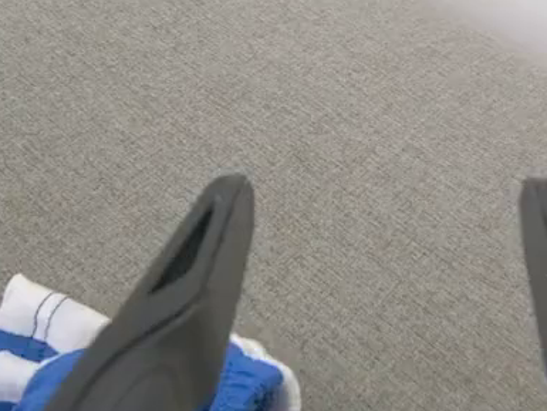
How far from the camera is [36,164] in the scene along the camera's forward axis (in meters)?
0.312

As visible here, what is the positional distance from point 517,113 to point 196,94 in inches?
6.47

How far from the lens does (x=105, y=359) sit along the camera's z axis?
3.21 inches

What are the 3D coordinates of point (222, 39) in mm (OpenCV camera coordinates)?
(-27, -87, 368)

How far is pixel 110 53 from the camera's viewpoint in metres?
0.355

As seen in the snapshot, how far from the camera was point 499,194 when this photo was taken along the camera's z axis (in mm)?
312

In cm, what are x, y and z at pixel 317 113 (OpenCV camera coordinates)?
(2.1, -4.4, 33.7)

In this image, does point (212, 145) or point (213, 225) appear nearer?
point (213, 225)

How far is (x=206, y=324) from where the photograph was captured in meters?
0.090

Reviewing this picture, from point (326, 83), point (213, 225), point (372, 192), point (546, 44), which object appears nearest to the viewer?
point (213, 225)

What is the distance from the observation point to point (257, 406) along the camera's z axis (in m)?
0.202

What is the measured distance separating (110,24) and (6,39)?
0.049 m

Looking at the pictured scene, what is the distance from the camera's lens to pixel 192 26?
0.372 metres

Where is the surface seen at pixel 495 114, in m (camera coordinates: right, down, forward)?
(0.114, -0.046, 0.350)

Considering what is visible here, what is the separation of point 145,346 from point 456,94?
12.00 inches

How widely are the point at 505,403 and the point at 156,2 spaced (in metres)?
0.268

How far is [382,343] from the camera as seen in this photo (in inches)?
10.41

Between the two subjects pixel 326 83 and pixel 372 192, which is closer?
pixel 372 192

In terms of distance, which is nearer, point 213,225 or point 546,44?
point 213,225

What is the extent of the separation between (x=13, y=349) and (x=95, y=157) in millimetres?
89

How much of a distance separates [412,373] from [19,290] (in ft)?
0.462

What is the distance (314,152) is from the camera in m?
0.320

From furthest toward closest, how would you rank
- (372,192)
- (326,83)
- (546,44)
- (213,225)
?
(546,44) > (326,83) > (372,192) > (213,225)
